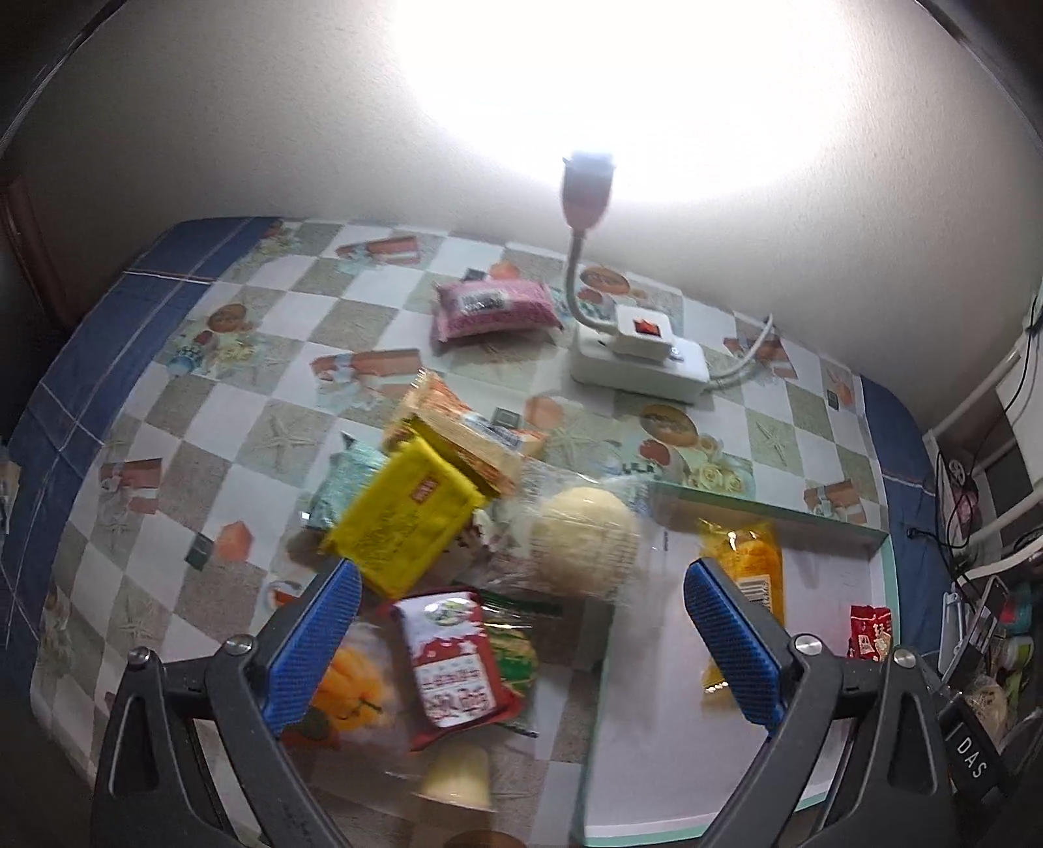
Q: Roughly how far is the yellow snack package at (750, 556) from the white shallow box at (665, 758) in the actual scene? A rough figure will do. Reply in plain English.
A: The direct distance between the yellow snack package at (750, 556) and the white shallow box at (665, 758) works out to 142 mm.
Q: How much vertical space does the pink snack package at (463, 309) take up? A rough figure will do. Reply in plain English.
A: The pink snack package at (463, 309) rises 35 mm from the work surface.
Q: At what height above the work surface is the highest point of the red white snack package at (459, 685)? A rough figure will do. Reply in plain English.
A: The top of the red white snack package at (459, 685) is 52 mm above the work surface.
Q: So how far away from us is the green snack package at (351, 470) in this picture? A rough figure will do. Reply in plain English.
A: Looking through the camera, the green snack package at (351, 470) is about 228 mm away.
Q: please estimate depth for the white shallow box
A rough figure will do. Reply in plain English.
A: As far as I can tell, the white shallow box is 183 mm from the camera.
